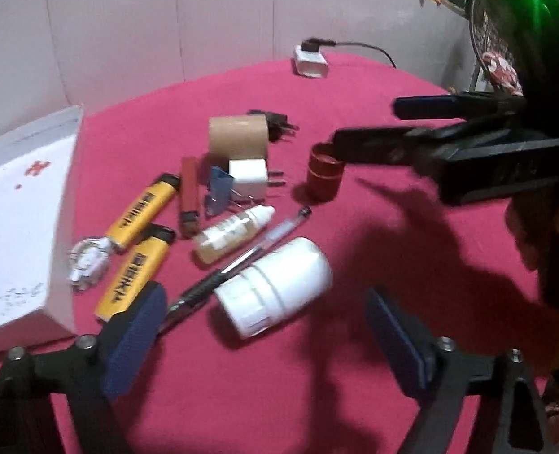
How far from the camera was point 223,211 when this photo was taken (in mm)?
210

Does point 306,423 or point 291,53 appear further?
point 291,53

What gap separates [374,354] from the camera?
5.72 inches

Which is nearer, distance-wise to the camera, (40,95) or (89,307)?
(89,307)

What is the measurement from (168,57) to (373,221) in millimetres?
388

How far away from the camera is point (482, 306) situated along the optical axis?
6.43 inches

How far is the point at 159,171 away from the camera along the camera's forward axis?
0.795ft

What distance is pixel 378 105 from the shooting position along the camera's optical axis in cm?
36.6

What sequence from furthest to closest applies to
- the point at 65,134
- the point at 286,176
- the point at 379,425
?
the point at 65,134
the point at 286,176
the point at 379,425

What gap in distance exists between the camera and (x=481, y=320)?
0.16 m

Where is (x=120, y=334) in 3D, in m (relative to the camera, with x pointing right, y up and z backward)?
(-0.049, -0.034, -0.072)

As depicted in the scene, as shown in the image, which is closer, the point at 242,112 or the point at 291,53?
the point at 242,112

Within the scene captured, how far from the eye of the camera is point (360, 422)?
4.67 inches

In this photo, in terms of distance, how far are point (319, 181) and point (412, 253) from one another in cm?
9.2

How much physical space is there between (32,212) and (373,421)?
0.33 m

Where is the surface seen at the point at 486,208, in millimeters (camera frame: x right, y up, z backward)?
(220, 17, -233)

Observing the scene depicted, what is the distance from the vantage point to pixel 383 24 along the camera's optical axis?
0.61 metres

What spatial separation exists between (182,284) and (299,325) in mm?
79

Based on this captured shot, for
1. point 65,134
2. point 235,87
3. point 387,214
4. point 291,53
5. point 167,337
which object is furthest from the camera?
point 291,53

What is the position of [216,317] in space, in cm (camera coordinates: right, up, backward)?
(-3.7, -5.4, -15.7)

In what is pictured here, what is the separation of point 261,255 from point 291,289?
0.05 metres

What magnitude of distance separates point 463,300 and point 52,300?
269 millimetres

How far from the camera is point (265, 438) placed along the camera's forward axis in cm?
11.3
